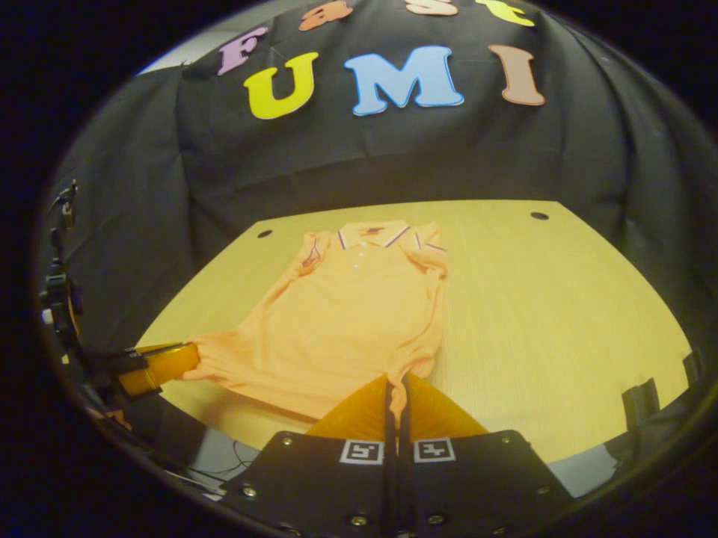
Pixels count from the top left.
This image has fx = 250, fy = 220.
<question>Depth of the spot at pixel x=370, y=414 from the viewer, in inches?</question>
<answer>About 3.7 in.</answer>
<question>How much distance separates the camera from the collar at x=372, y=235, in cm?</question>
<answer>About 56.1 cm.</answer>
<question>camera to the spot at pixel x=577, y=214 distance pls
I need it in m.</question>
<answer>About 0.529 m.</answer>
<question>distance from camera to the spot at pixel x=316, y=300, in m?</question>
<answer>About 0.409 m.</answer>
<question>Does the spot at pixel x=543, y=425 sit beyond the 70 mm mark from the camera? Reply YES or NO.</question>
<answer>YES.</answer>
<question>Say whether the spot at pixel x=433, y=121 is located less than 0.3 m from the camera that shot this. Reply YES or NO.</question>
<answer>NO.</answer>
